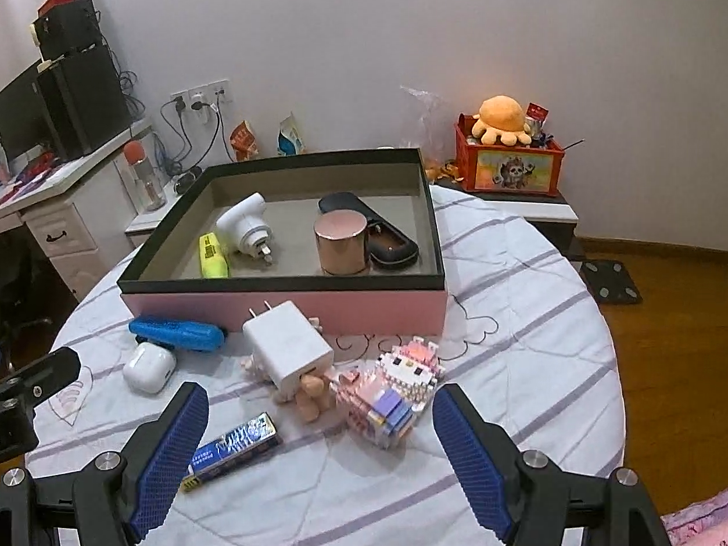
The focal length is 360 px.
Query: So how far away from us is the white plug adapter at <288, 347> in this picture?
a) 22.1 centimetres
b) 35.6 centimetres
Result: a) 22.1 centimetres
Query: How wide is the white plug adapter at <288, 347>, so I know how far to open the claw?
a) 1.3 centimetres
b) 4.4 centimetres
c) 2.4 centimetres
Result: b) 4.4 centimetres
